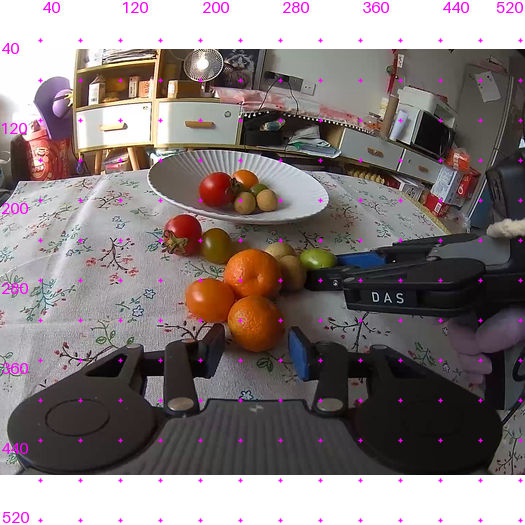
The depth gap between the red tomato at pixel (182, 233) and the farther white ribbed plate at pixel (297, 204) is 84 millimeters.
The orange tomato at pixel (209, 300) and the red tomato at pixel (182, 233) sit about 71 millimeters from each other.
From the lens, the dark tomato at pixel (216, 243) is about 206 millimeters away.
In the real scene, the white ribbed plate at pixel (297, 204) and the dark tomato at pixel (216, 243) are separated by 122 millimeters, point to point.
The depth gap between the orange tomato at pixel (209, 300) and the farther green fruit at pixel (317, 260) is 46 millimeters.
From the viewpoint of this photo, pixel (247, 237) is 244 millimeters away.
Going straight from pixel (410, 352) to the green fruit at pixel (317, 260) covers 109 millimeters.
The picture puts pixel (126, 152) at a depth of 972 millimeters.
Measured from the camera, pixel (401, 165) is 1323 millimeters away.
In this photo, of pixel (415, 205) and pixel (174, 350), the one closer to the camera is pixel (174, 350).
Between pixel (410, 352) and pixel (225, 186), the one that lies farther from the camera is pixel (225, 186).
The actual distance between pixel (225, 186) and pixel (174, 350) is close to 193 millimeters.
